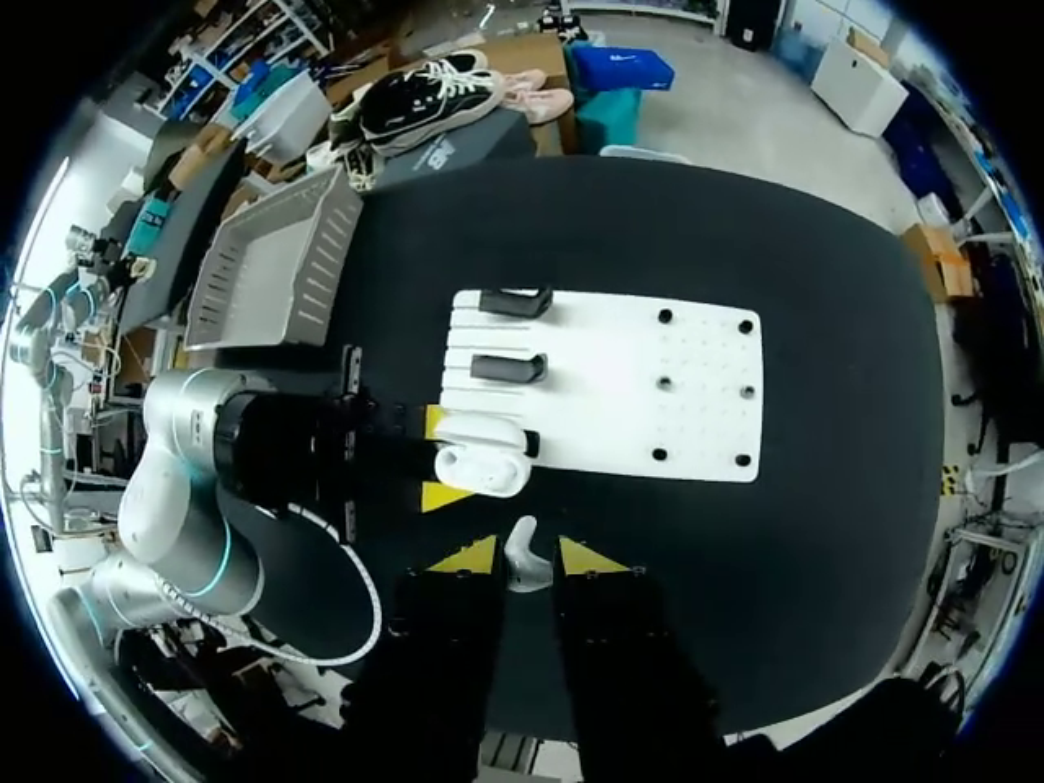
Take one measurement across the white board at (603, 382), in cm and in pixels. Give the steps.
Actual span ~ 15.9 cm
Edge pixels: (596, 472), (611, 295)
Span in the image = sqrt((611 - 596)**2 + (472 - 295)**2) = 178 px
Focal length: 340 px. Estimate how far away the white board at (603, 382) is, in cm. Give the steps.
Distance from the camera = focal length * actual span / span in the image = 340 * 15.9 / 178 = 30.4 cm
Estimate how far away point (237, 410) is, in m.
0.14
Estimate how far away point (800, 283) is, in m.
0.26
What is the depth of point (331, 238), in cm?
33.3
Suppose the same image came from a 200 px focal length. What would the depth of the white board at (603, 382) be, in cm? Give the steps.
Distance from the camera = focal length * actual span / span in the image = 200 * 15.9 / 178 = 17.9 cm
